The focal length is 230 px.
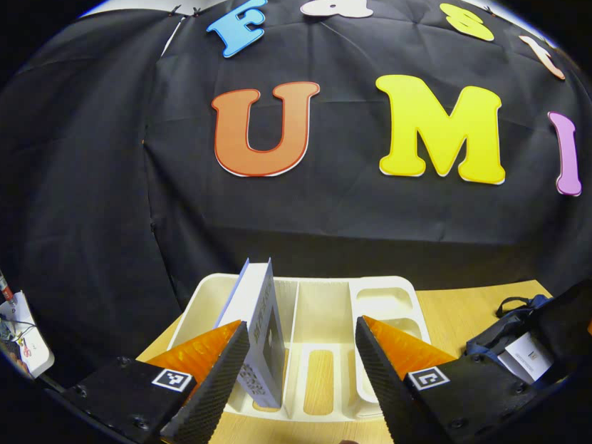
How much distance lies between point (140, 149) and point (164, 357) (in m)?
0.762

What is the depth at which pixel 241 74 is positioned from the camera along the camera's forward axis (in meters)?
0.490

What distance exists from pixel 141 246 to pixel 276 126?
0.609 meters

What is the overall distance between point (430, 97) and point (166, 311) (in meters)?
1.150

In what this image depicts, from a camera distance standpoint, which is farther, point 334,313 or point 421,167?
point 421,167

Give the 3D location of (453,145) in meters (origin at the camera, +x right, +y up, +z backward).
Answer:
(0.374, 0.213, -0.414)

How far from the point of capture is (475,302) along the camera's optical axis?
1.438ft

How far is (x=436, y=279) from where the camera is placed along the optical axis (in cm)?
51.8

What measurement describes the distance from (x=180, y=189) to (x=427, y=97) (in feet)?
2.392

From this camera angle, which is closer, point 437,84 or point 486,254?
point 437,84

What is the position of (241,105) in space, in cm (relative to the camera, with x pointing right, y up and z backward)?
(-14.8, 35.4, -51.5)

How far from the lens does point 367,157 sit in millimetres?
493

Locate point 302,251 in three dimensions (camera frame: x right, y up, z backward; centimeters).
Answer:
(1.7, -8.7, -58.4)

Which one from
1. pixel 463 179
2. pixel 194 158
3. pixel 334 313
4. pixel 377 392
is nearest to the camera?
pixel 377 392

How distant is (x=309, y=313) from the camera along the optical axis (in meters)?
0.356

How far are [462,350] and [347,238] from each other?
0.419 m

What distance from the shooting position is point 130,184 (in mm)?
577

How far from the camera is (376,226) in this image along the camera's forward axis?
0.520m

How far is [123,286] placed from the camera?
57.6 centimetres

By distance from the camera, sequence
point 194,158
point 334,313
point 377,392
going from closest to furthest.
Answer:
1. point 377,392
2. point 334,313
3. point 194,158

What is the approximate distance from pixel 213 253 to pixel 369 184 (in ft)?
1.662

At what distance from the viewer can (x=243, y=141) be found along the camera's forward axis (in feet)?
1.779

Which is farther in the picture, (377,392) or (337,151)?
(337,151)
